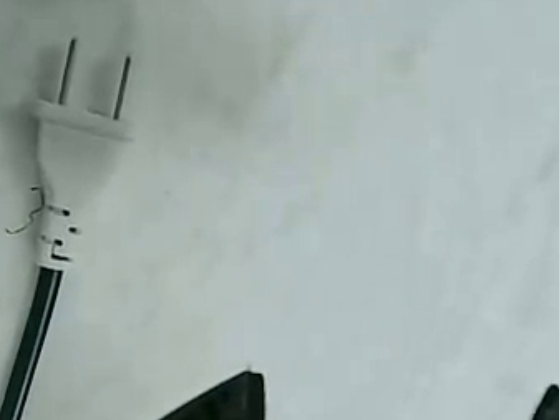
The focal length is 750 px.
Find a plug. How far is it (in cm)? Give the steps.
Pixel: (82, 140)
Endpoints: (39, 153), (117, 155)
Span in pixels = √((117 - 39)² + (155 - 153)²) = 78 px
Real span ≈ 1.8 cm
Depth = focal length · real span / span in pixels = 750 · 1.8 / 78 = 17.3 cm
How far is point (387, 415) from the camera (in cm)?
21.4
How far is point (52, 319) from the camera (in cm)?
18.9
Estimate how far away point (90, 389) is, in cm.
19.3
